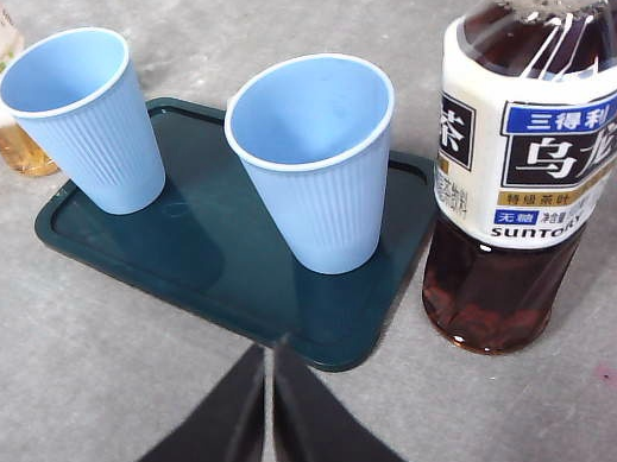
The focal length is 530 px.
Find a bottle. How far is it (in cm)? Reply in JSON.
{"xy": [540, 77], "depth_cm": 15.3}
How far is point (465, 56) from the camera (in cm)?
16.7
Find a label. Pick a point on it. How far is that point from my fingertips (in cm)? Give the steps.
Where the fingertips would meet: pixel (270, 359), depth ≈ 12.3 cm
Label: pixel (530, 146), depth ≈ 16.6 cm
Ahead = object depth - fingertip depth = 16.6 - 12.3 = 4.3 cm
Right of the fingertips ≈ 8.1 cm
Down from the fingertips ≈ -5.6 cm
Straight-line distance = √(ahead² + right² + down²) = √(4.3² + 8.1² + (-5.6)²) = 10.7 cm
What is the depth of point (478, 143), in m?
0.18
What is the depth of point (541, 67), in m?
0.15
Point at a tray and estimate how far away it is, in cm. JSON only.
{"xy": [205, 247], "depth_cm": 36.0}
